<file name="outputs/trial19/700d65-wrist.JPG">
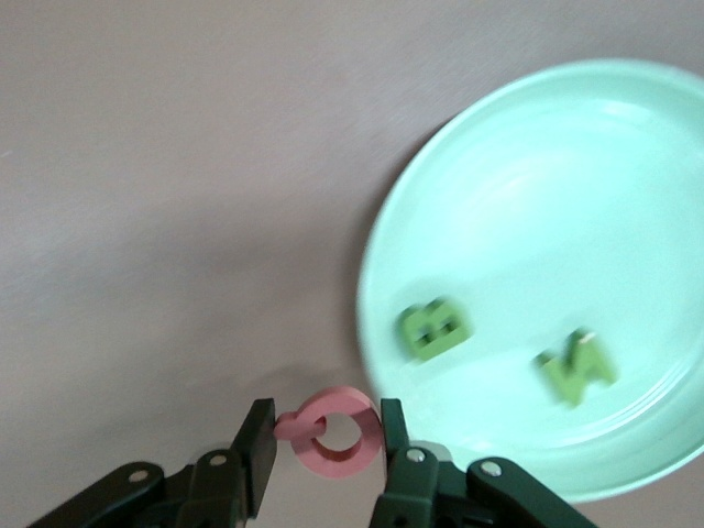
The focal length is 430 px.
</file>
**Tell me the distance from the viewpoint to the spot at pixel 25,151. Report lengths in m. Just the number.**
0.188

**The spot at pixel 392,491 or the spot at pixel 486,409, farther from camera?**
spot at pixel 486,409

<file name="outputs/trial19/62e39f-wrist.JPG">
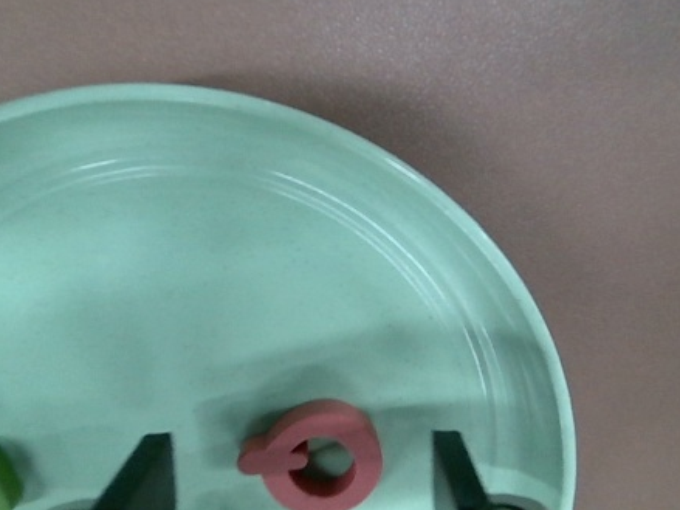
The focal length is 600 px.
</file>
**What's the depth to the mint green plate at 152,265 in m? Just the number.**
0.153

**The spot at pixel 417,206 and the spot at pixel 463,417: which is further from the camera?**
spot at pixel 463,417

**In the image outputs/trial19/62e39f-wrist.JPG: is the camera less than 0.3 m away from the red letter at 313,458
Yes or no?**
yes

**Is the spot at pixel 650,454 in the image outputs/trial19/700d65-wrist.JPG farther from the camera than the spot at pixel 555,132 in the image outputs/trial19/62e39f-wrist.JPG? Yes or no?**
yes

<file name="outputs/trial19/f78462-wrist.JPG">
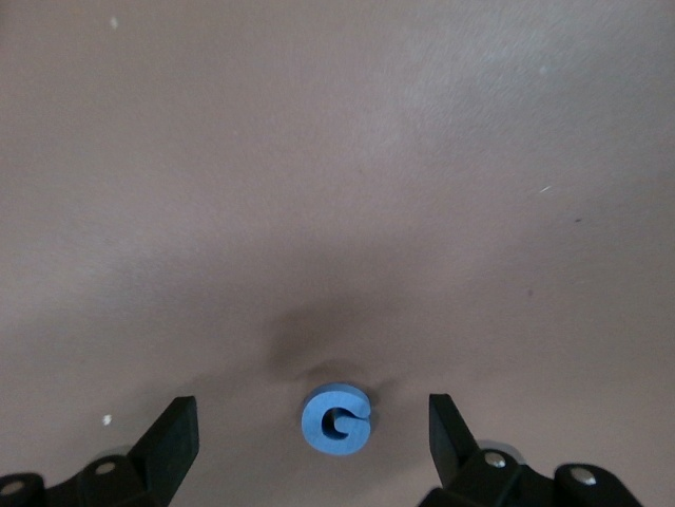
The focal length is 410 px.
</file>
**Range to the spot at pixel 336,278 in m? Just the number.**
0.180

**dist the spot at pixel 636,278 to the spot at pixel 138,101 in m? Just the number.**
0.227

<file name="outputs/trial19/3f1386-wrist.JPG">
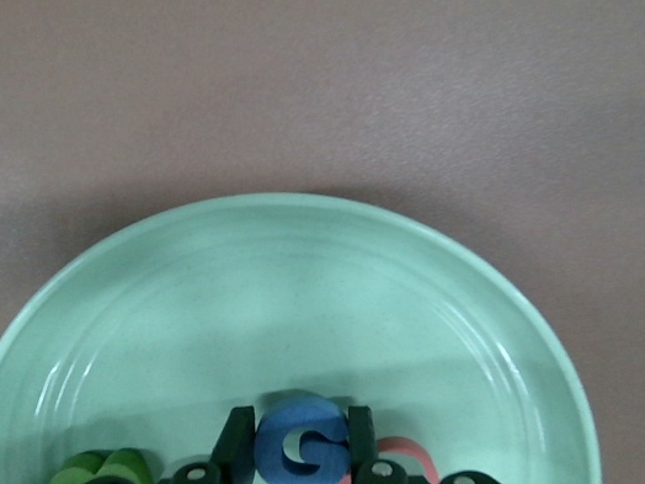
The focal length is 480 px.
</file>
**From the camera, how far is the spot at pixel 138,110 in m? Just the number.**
0.156

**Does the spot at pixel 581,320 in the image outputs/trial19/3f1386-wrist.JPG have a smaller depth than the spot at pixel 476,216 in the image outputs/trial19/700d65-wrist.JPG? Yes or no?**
yes

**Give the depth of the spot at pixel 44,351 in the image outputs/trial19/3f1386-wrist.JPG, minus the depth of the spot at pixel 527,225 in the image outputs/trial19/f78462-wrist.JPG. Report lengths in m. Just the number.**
-0.025

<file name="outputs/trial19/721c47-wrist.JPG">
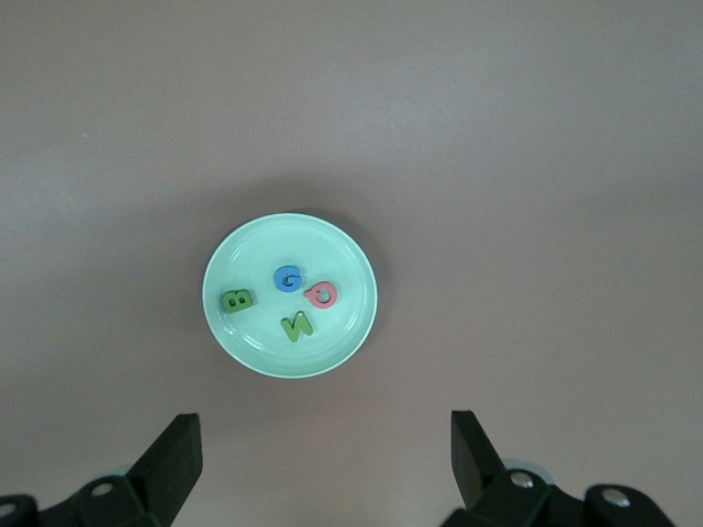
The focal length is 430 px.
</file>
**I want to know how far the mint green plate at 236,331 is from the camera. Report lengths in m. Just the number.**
0.510

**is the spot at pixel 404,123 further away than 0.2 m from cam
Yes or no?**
yes

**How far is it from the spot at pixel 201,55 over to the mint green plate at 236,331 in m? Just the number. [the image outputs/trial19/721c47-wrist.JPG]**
0.308

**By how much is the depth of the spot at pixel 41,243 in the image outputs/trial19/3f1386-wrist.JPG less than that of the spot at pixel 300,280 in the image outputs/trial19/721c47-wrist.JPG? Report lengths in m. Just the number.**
0.337

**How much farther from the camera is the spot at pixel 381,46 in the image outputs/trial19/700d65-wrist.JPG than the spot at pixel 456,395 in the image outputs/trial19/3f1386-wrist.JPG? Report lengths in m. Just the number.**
0.026

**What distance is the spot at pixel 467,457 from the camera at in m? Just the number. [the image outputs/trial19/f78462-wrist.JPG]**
0.111

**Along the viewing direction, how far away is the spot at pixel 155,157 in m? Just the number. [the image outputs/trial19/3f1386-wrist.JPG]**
0.158

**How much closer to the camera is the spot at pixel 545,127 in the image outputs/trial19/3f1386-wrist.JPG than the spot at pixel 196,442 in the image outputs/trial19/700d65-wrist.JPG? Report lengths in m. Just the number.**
0.061

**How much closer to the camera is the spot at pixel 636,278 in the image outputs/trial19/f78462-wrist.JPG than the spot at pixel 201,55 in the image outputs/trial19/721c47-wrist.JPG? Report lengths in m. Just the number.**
0.268

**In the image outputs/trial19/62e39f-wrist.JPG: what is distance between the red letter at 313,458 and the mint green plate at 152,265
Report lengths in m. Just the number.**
0.069

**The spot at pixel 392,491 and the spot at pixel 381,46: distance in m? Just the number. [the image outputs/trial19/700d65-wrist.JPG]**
0.175

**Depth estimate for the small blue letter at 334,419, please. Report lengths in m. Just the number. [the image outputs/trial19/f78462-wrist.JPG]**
0.185

